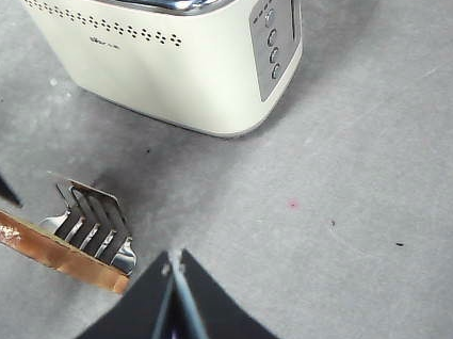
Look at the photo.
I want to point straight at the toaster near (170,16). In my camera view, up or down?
Up in the wrist-cam view.
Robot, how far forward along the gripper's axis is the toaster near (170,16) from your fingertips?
About 10 in, forward only.
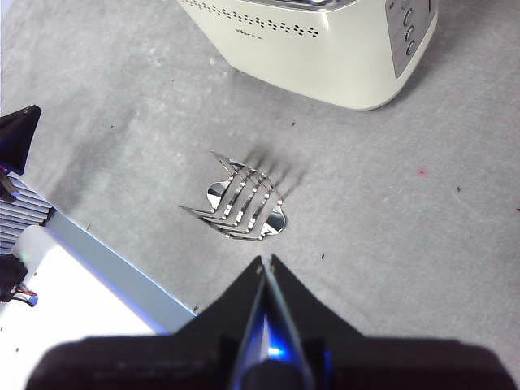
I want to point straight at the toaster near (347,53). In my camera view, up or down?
Up in the wrist-cam view.
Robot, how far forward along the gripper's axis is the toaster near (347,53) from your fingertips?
About 9 in, forward only.
